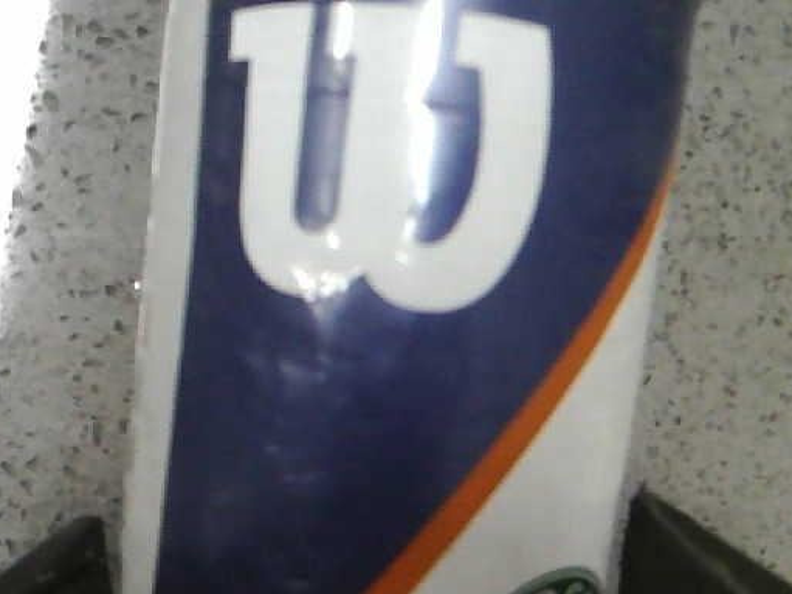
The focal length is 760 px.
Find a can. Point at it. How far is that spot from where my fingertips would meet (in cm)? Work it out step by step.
Where the fingertips would meet: at (372, 563), depth ≈ 11.7 cm
Can: at (408, 202), depth ≈ 7.3 cm
Forward = object depth − fingertip depth = 7.3 − 11.7 = -4.4 cm
Right of the fingertips ≈ 0.2 cm
Down from the fingertips ≈ -4.7 cm
Distance = √(forward² + right² + down²) = √((-4.4)² + 0.2² + (-4.7)²) = 6.4 cm
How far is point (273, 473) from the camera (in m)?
0.076
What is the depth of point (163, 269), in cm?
8.1
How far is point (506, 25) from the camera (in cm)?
7.3
